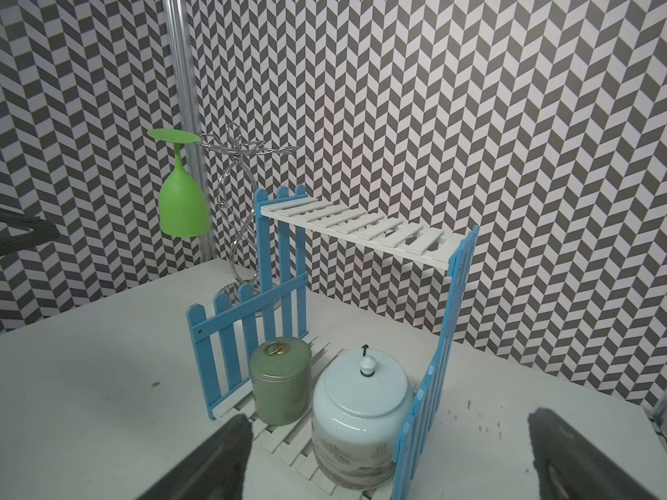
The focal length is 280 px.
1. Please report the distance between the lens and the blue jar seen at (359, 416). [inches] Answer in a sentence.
The estimated depth of the blue jar seen at (359, 416) from the camera is 11.1 inches.
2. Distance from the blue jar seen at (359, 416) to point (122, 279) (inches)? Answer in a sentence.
Point (122, 279) and the blue jar seen at (359, 416) are 31.0 inches apart.
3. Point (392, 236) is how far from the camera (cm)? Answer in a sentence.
The estimated depth of point (392, 236) from the camera is 32.9 centimetres.
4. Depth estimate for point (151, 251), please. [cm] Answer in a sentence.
Point (151, 251) appears at a camera distance of 86.0 centimetres.
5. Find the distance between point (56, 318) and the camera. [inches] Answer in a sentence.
The z-distance from the camera to point (56, 318) is 24.0 inches.
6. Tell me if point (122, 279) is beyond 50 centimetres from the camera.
yes
